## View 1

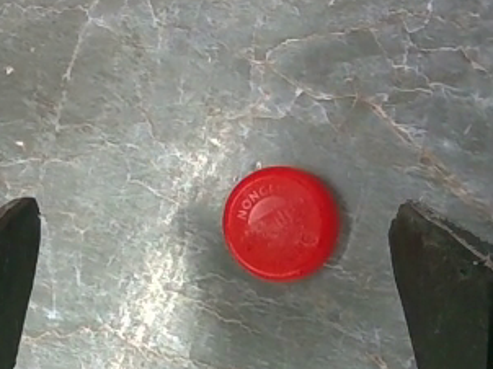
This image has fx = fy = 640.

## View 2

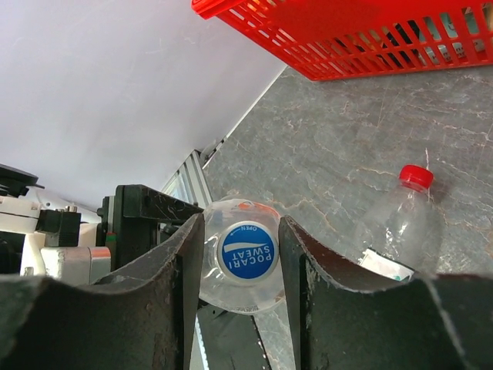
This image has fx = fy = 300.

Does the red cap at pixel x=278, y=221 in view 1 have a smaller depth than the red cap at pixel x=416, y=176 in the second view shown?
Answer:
Yep
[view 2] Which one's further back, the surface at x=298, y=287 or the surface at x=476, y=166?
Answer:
surface at x=476, y=166
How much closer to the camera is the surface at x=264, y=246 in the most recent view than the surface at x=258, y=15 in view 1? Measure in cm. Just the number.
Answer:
4.6
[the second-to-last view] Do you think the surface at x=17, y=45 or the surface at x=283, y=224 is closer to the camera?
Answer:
surface at x=283, y=224
